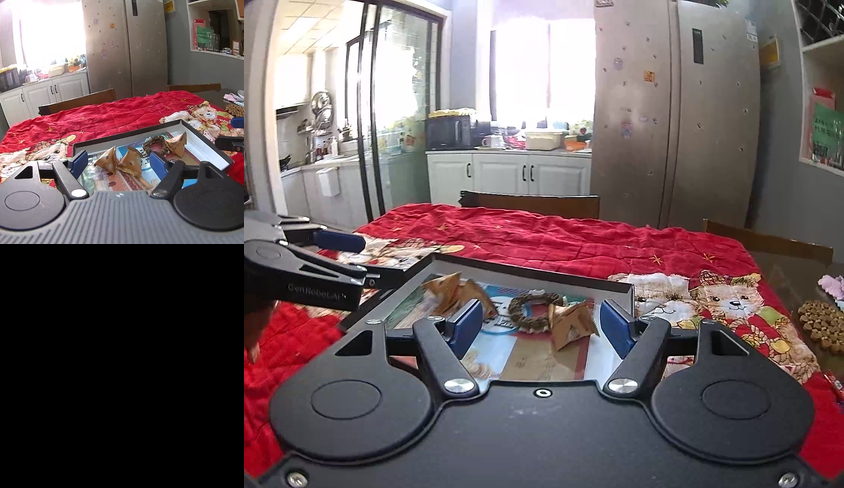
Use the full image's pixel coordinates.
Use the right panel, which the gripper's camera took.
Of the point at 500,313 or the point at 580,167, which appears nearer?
the point at 500,313

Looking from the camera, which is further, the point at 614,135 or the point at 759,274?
the point at 614,135

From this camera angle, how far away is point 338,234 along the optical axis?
0.204 m

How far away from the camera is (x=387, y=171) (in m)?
1.904

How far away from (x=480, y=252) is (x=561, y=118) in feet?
6.063

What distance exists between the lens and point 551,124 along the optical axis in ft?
6.833

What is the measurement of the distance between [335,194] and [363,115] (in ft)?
4.246

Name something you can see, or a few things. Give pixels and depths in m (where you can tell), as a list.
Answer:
- pink cloth (834,286)
- ring (537,310)
- steel fridge (672,112): 1.187 m
- beaded brown mat (821,323)

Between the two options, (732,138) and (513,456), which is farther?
(732,138)

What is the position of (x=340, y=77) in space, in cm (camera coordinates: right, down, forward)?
(-278.3, -217.5, 262.5)

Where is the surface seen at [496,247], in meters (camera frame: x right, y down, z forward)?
(-0.088, 0.023, 0.541)

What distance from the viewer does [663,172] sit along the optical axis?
1309mm

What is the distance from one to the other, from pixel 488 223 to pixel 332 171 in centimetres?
268.2

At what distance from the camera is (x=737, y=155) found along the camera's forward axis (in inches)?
45.11

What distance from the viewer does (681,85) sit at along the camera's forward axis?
111.6 centimetres

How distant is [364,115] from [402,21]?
965 mm

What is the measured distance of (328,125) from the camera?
2.766 m

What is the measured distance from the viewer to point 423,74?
200.9 cm
